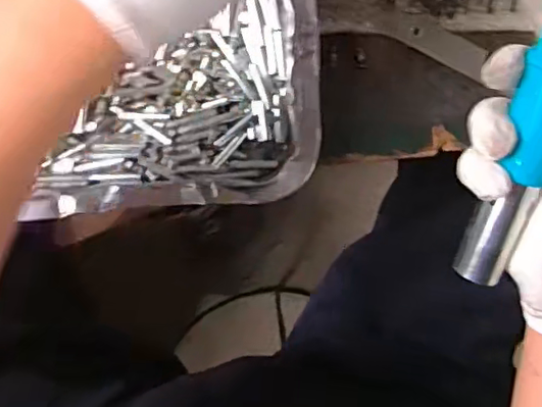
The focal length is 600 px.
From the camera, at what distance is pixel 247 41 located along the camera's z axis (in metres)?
0.343

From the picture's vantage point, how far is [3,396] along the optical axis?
509 mm

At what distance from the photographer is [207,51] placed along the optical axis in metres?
0.342

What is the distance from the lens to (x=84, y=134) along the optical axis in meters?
0.352

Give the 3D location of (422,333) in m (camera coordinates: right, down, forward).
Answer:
(0.118, 0.099, 0.460)

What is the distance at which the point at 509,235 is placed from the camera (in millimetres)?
282

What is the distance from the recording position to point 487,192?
260mm

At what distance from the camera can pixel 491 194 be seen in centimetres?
25.9

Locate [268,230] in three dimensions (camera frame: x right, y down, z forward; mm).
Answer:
(0, 37, 893)

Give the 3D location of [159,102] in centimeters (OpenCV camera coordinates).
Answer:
(-6.2, -5.8, 34.7)

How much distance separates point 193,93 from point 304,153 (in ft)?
0.237

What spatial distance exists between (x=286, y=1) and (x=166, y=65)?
0.077 m

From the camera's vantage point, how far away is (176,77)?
1.129 ft

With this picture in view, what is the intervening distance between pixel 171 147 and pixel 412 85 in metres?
0.148

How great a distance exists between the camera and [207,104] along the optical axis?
34.5cm
